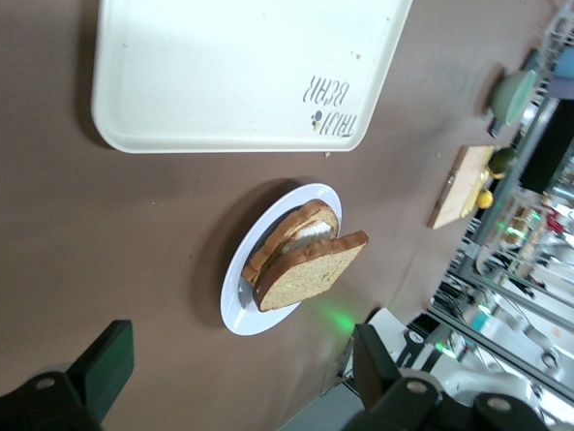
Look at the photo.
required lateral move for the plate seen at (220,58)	left
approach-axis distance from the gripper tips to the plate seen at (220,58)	16.6 centimetres
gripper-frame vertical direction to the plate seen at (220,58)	up
